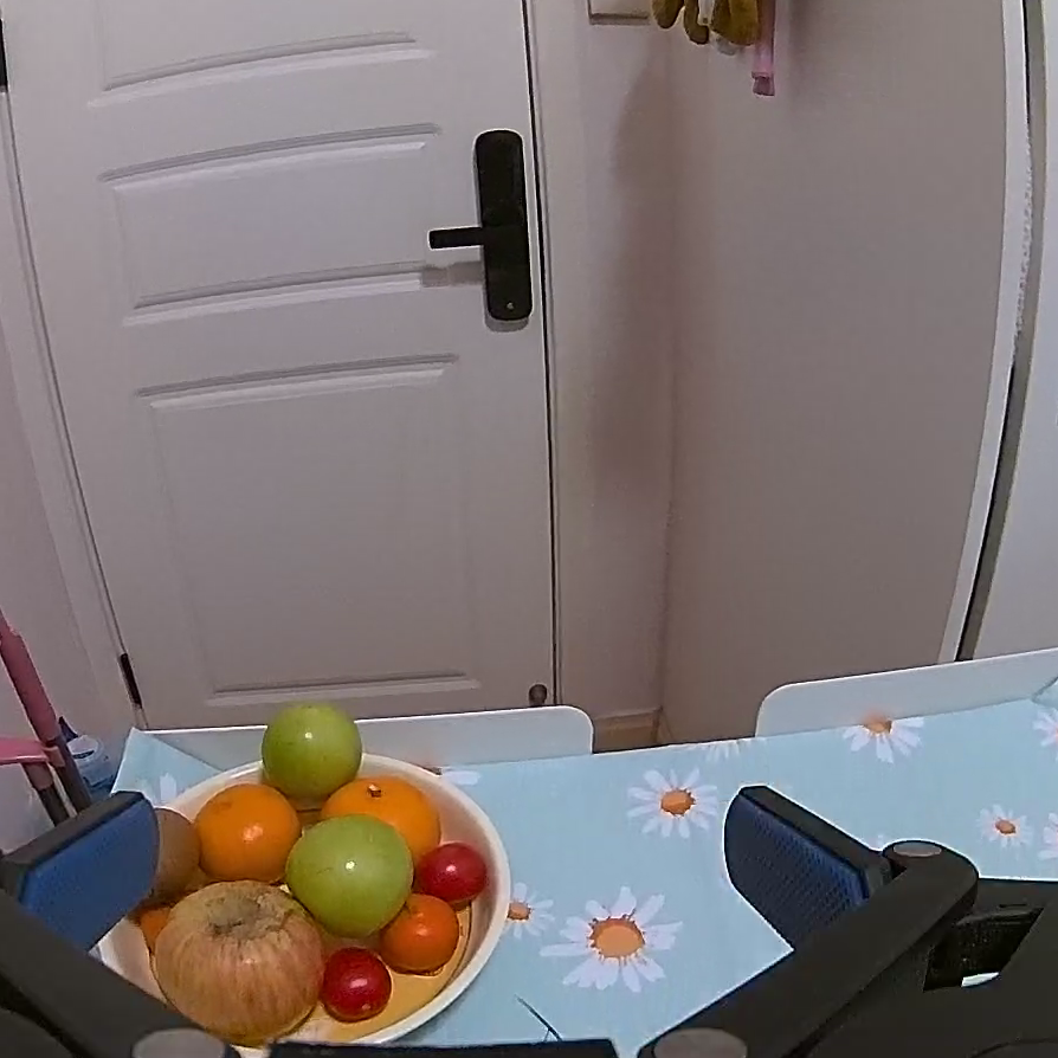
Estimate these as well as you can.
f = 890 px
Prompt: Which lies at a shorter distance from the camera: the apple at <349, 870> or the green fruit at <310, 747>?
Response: the apple

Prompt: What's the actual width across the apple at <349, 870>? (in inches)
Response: about 2.1 in

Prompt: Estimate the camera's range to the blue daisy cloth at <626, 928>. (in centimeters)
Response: about 41.5 cm

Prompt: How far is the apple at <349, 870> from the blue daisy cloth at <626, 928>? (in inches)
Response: about 5.8 in

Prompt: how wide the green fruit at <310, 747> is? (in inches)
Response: about 2.1 in

